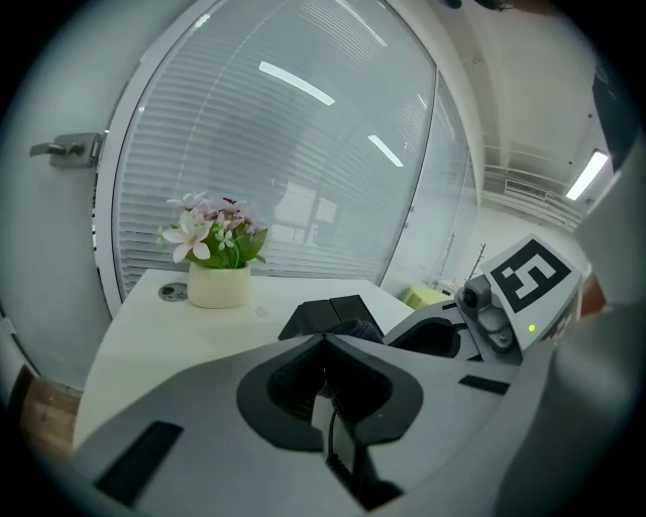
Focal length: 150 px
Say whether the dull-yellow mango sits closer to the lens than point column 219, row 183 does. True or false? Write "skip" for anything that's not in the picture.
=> skip
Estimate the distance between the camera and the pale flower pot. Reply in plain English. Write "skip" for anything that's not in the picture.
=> The estimated depth of the pale flower pot from the camera is 23.5 centimeters.
